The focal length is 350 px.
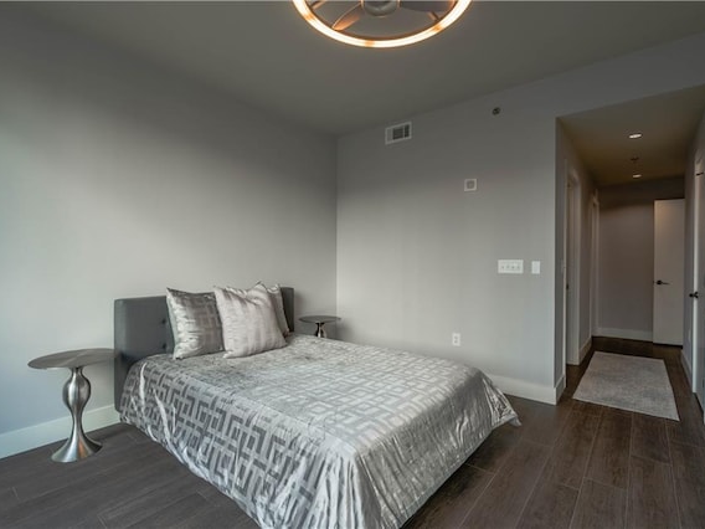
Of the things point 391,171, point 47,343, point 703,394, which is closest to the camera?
point 47,343

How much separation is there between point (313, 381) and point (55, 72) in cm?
269

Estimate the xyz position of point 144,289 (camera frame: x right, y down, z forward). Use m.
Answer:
(-1.67, 0.20, 2.78)

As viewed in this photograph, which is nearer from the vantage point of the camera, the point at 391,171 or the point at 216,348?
the point at 216,348

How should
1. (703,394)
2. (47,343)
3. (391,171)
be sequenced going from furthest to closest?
(391,171) > (703,394) > (47,343)

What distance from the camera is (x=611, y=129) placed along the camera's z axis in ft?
11.2

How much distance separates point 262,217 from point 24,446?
250cm

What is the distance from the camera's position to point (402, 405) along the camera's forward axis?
1680 mm

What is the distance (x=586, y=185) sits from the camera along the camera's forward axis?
4.93 m

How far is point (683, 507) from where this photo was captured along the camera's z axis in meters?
1.77

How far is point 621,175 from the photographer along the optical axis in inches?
210

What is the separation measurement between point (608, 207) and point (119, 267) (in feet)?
23.1

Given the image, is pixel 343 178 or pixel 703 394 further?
pixel 343 178

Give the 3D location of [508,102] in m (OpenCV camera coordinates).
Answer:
(1.44, -1.50, 3.30)

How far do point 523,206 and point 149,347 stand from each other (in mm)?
3354

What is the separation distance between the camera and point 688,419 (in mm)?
2753

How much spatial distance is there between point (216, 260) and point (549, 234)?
299 cm

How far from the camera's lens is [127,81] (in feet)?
8.85

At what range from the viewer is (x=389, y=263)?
4.12 metres

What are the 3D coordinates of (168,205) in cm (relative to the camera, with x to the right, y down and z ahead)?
(-155, -49, 293)

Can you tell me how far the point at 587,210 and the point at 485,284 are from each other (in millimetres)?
2887

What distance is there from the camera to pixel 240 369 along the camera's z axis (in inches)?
88.9

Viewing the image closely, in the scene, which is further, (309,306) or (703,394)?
(309,306)
